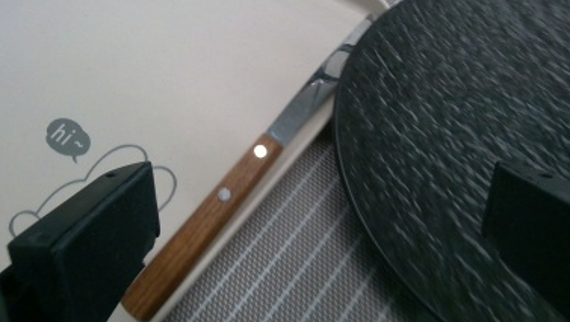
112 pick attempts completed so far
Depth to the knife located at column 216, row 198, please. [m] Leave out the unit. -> 0.161
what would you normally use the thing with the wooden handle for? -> It's normally used for cutting or spreading food.
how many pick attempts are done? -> 112 pick attempts
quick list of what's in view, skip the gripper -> knife, dark speckled disc, cream tray or board, grey woven mat
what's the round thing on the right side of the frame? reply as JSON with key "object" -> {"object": "dark speckled round disc"}
